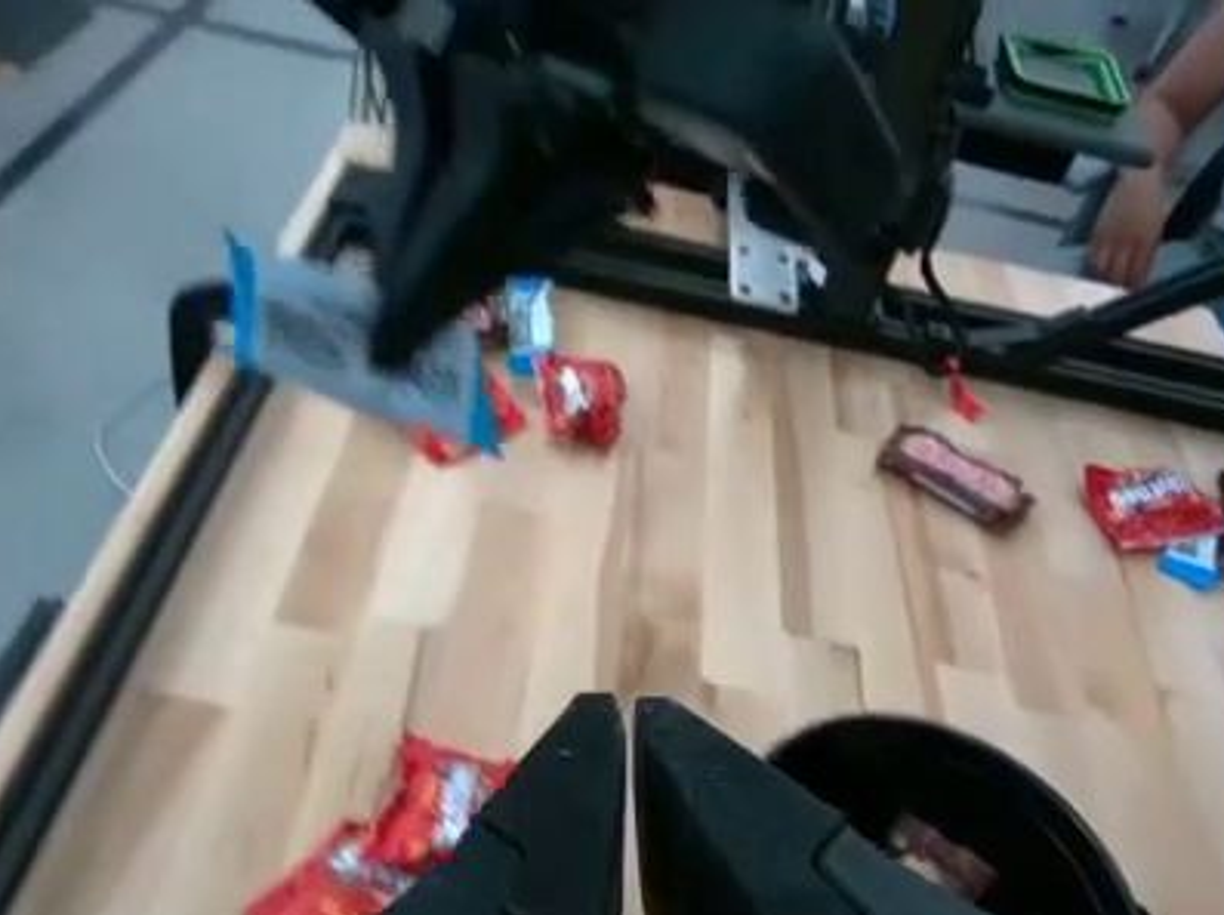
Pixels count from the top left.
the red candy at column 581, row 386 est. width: 4.8 centimetres
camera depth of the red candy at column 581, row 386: 62.7 centimetres
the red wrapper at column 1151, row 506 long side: 8.8 centimetres
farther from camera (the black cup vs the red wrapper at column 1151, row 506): The red wrapper
